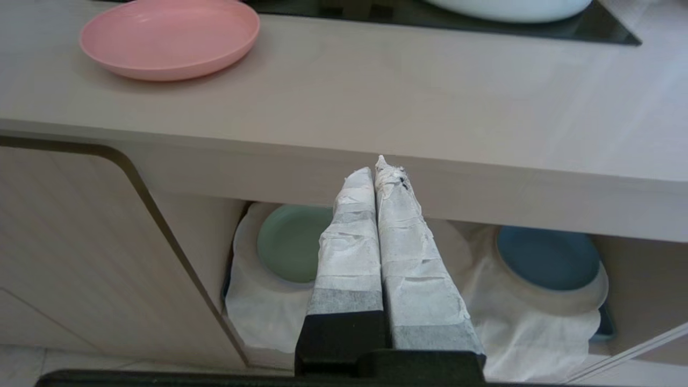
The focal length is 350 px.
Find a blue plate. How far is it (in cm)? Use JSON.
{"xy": [546, 258], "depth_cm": 73.7}
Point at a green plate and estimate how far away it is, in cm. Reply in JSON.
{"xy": [287, 245], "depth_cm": 72.9}
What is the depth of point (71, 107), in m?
0.328
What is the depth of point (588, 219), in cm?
37.1
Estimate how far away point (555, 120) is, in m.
0.358
